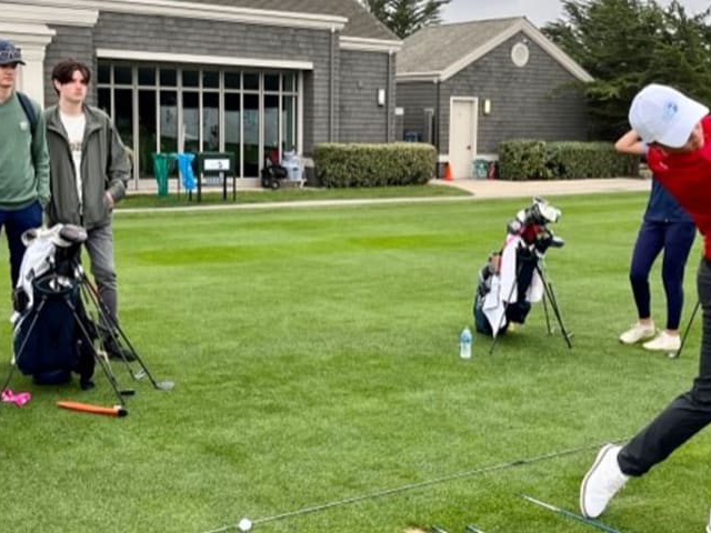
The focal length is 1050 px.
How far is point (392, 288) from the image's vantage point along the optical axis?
10086 millimetres

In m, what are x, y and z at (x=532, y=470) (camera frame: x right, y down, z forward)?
(0.81, 0.93, 4.82)

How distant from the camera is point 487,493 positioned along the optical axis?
4.50 m

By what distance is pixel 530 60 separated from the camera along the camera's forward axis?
102ft

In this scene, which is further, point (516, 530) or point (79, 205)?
point (79, 205)

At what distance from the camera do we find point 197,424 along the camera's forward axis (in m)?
5.47

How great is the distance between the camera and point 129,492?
4469 mm

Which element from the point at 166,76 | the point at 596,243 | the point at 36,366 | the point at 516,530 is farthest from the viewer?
the point at 166,76

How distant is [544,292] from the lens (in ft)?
26.6

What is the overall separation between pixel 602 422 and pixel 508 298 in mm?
1845

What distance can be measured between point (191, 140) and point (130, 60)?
240 centimetres

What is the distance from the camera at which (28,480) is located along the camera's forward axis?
15.1 ft

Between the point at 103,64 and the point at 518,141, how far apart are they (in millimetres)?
12222

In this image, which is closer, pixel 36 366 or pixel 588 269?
pixel 36 366

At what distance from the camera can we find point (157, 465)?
4.82m

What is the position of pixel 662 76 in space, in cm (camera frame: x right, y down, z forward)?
(938, -582, 3216)

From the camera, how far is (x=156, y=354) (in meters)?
7.08

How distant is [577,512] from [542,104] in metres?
28.4

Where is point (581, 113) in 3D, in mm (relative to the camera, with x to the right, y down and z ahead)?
(7057, -4768, 32875)

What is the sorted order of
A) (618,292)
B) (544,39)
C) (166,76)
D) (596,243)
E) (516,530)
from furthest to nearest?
(544,39), (166,76), (596,243), (618,292), (516,530)

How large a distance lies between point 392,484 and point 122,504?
1.16m

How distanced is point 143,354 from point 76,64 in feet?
6.46

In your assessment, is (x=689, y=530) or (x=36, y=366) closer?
(x=689, y=530)
